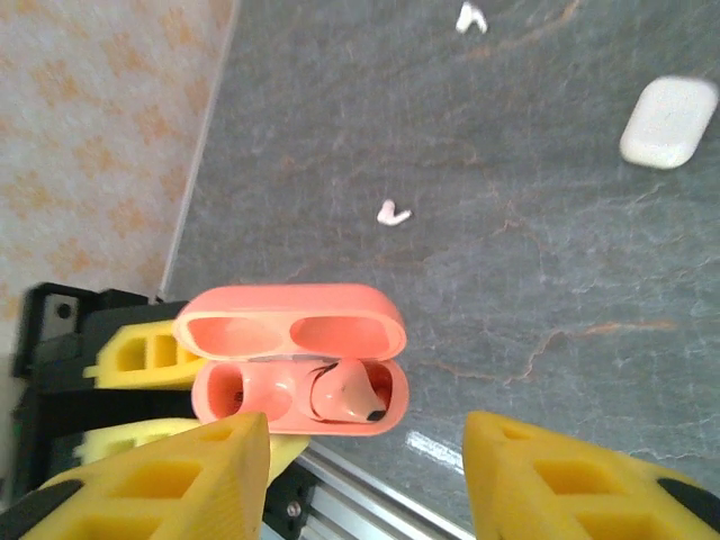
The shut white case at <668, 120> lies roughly 312 mm from the fingertips.
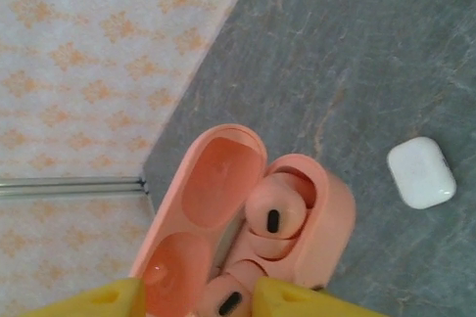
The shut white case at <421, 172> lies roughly 302 mm from the fingertips.
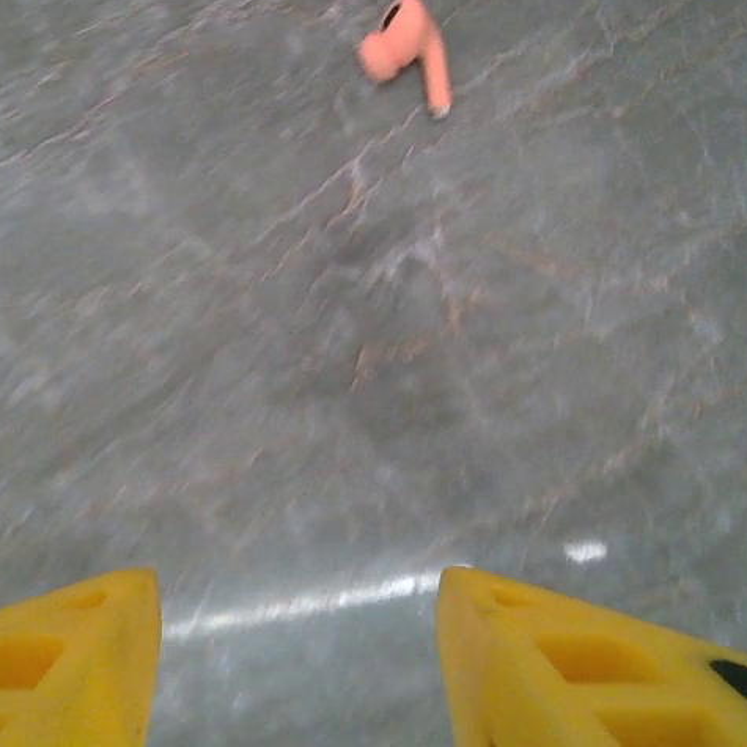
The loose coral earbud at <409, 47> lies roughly 147 mm from the fingertips.
